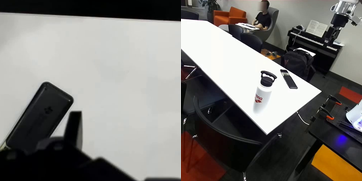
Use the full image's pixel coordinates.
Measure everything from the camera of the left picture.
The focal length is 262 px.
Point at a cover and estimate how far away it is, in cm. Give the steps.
Pixel: (40, 118)
Endpoints: (23, 112), (52, 132)
Span in pixels = sqrt((52 - 23)^2 + (132 - 112)^2) = 35 px
Physical span: about 8.4 cm
Distance from the camera = focal length * physical span / span in pixels = 262 * 8.4 / 35 = 62.9 cm
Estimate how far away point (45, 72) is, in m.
0.600
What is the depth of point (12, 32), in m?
0.568
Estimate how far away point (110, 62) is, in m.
0.597
